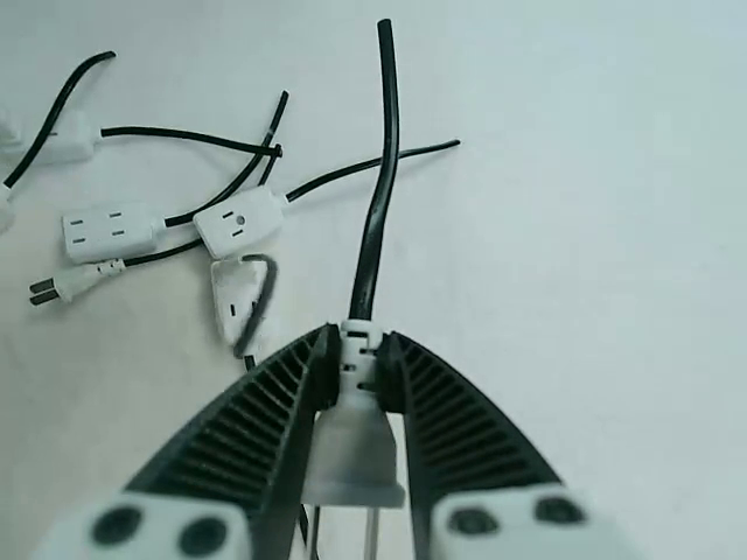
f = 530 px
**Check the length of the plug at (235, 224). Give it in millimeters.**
Around 57 mm

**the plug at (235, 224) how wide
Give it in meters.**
Around 0.032 m

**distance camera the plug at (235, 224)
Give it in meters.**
Around 0.331 m

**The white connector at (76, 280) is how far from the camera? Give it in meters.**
Around 0.326 m

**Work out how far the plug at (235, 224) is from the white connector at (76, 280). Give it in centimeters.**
Around 10.2 cm

